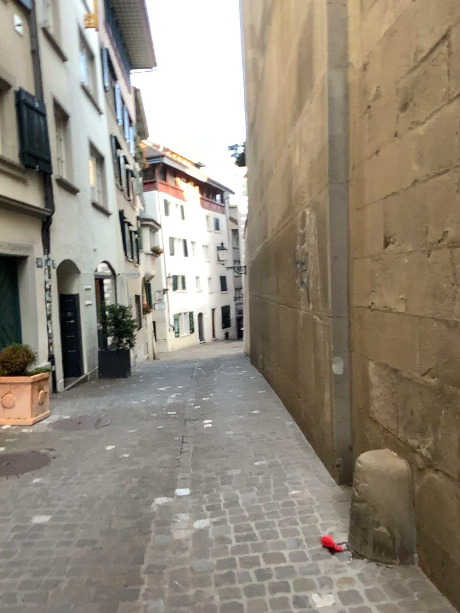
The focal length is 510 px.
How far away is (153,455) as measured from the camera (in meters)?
4.31

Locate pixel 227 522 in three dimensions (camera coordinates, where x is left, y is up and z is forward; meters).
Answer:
(0.01, -1.29, 2.93)

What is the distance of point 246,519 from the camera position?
2945 millimetres

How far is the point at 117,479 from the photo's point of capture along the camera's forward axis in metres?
3.74

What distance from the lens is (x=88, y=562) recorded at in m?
2.53

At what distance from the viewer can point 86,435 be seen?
4.98m

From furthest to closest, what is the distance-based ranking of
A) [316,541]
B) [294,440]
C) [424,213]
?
[294,440]
[316,541]
[424,213]

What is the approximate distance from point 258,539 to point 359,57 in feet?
9.29

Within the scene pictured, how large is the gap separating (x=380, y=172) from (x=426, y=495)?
5.32 ft

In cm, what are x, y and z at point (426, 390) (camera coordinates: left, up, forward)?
(-88, -40, 226)

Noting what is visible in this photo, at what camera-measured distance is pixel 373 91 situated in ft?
9.19

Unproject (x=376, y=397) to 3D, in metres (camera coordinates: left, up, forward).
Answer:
(-0.84, -0.56, 2.88)

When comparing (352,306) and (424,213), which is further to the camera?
(352,306)

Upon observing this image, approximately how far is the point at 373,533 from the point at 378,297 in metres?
1.21

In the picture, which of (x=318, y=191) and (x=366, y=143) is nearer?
(x=366, y=143)

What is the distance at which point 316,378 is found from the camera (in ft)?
13.8

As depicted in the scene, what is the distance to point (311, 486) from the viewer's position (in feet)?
11.1

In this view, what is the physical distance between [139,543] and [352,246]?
2.14 m

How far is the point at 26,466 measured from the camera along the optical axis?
4.11 metres

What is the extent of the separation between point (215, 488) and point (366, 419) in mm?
1171

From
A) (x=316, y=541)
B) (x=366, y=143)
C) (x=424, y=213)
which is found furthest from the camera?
(x=366, y=143)

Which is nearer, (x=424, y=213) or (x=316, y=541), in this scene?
(x=424, y=213)

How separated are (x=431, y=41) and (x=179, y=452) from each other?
11.6 feet
